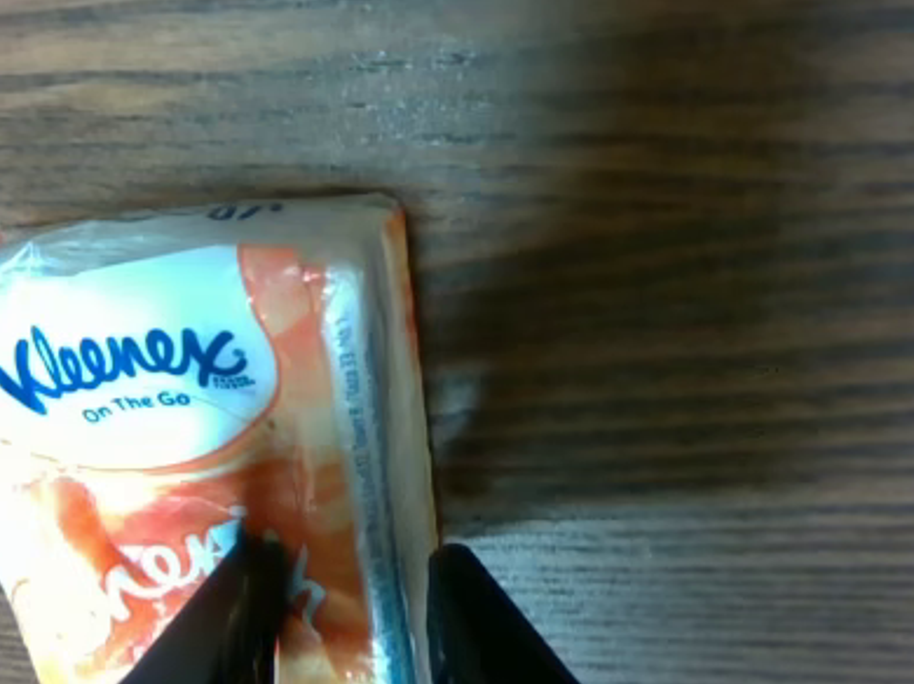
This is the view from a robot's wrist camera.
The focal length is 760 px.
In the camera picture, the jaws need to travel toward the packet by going up.
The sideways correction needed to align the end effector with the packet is 20 mm to the left.
